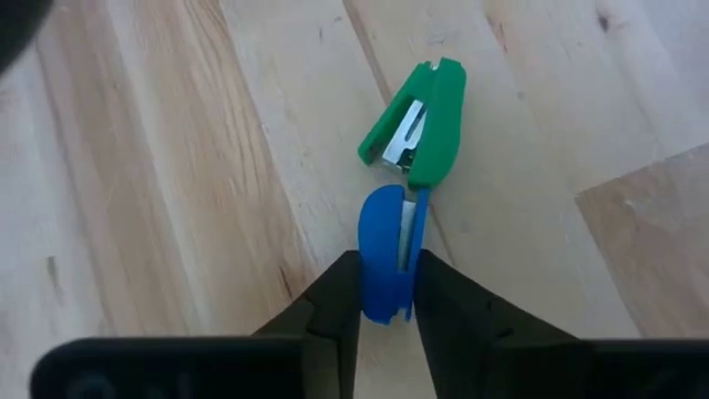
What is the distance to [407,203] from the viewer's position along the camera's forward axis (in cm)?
10.9

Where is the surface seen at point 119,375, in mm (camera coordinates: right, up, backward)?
(-24, -17, -36)

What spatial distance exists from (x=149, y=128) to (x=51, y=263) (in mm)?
63

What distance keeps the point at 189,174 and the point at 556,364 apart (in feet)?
0.413

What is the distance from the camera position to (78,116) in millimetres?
139

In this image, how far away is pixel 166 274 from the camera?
5.01 inches

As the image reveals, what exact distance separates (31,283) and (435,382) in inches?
5.90

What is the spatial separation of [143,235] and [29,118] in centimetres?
7.1

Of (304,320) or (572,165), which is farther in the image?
(572,165)

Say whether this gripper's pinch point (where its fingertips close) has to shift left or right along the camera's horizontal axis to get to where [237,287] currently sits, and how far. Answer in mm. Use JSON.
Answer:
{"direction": "left", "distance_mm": 51}

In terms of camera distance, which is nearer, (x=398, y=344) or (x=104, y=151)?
(x=398, y=344)

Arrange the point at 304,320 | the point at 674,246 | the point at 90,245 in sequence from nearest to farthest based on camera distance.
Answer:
the point at 304,320 → the point at 674,246 → the point at 90,245

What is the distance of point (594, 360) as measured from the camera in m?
0.036

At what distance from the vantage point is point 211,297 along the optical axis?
0.124m

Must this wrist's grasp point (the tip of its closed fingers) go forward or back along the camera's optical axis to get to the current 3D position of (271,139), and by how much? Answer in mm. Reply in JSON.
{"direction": "forward", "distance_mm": 18}

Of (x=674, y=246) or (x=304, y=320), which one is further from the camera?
(x=674, y=246)

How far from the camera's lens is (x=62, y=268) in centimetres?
13.3

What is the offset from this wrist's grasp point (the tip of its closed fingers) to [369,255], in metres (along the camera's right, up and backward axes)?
(-0.006, 0.004, 0.004)

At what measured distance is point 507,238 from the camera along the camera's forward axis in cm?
11.4

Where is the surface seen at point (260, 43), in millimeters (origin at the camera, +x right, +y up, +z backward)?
(-36, 59, -133)

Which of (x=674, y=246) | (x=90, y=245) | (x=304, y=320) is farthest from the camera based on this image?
(x=90, y=245)

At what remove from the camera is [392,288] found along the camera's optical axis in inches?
4.02

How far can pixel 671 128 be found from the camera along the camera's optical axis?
0.367 feet

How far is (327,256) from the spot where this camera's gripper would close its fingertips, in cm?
2.3

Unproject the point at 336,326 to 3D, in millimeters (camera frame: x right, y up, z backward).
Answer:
(-4, -21, -62)

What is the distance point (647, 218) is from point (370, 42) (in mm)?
107

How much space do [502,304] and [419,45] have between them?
9.3 cm
